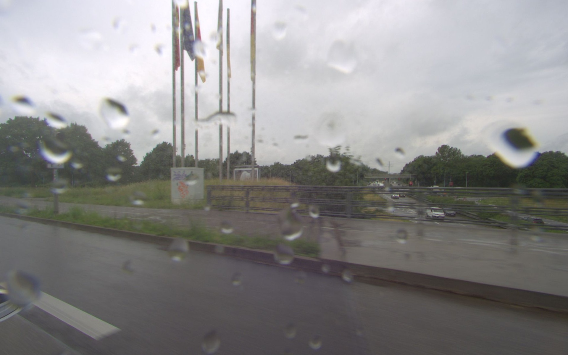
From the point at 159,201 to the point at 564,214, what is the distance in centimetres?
1562

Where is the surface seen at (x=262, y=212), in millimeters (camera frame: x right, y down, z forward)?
(-833, 1112, 11234)

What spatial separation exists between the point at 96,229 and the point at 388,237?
8.98 metres

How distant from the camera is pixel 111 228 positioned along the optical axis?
9120 mm

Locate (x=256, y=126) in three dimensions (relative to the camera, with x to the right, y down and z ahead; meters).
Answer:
(-2.74, -5.22, 28.02)

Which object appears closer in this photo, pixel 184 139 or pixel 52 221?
pixel 52 221

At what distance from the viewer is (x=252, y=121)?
27.8 m

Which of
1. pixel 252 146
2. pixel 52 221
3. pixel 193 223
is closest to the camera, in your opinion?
pixel 193 223

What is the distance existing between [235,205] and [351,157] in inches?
223

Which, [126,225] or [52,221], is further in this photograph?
[52,221]

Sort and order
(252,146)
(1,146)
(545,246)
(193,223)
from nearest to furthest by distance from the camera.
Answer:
(545,246)
(193,223)
(252,146)
(1,146)

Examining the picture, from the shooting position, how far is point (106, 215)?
33.3 ft

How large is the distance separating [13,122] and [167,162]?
32.5 meters

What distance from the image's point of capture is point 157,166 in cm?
7483

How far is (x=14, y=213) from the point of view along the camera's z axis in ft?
44.9

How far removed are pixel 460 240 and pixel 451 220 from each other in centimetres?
183

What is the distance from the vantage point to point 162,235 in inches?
305

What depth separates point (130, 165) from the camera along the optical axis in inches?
2747

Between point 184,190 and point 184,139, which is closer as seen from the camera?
point 184,190

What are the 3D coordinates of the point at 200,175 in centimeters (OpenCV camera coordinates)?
(-463, -38, 1602)

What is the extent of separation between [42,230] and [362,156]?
489 inches

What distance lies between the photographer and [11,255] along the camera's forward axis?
602 cm

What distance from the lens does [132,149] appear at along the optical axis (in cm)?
7442
